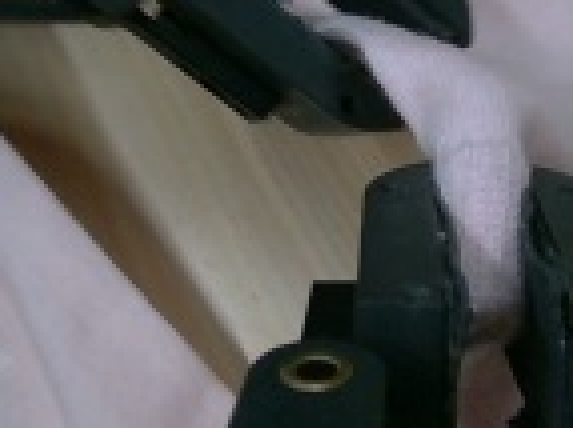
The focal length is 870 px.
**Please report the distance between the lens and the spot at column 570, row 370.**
7.3 centimeters

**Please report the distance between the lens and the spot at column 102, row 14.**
12.0 centimeters

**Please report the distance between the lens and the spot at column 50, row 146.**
21.9 centimeters

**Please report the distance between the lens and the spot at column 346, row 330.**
8.2 centimeters

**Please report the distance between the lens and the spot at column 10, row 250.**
18.0 centimeters

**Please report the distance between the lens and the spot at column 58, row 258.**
17.6 centimeters

